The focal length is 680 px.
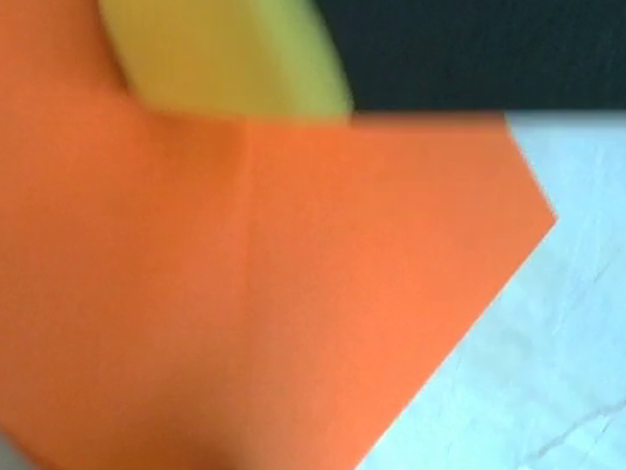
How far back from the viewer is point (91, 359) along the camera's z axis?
3.28 inches

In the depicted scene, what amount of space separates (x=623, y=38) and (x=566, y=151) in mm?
89

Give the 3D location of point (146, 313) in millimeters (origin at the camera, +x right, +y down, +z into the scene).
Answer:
(-22, 10, 88)

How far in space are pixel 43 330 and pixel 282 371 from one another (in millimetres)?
35

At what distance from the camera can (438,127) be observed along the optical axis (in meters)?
0.117

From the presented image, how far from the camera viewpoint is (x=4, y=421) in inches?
3.03

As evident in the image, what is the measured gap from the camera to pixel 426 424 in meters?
0.113

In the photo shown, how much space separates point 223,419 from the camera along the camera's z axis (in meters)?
0.093

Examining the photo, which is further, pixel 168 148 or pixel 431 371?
pixel 431 371

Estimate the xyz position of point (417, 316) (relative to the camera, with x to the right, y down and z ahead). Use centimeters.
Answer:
(1.7, 1.4, 11.3)

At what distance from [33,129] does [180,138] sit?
0.76 inches

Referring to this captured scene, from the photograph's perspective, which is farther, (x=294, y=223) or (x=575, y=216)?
(x=575, y=216)

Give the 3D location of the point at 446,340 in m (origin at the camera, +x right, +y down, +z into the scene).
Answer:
(0.023, 0.018, 0.116)

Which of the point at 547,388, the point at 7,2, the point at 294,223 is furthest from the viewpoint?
the point at 547,388

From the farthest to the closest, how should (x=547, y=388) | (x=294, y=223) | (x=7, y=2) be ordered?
1. (x=547, y=388)
2. (x=294, y=223)
3. (x=7, y=2)

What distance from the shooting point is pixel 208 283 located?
9.3 centimetres

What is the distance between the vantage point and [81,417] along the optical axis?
0.082 meters

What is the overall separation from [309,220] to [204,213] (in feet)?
0.056

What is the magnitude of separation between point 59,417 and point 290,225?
0.138 ft

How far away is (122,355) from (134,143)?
28 millimetres

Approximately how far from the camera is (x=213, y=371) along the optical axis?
9.2 cm

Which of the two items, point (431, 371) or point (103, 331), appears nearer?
point (103, 331)

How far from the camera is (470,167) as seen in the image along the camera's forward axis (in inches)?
4.75
